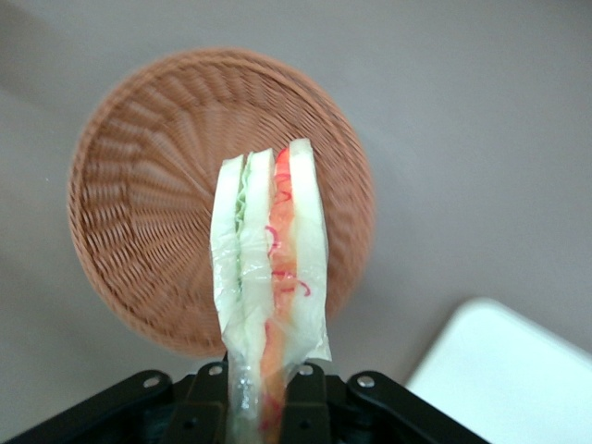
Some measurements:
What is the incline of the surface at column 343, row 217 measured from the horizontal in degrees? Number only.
57
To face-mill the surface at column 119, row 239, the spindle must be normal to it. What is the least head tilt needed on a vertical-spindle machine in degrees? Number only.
58
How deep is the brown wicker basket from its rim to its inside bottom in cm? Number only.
4.8
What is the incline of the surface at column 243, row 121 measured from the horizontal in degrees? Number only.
2
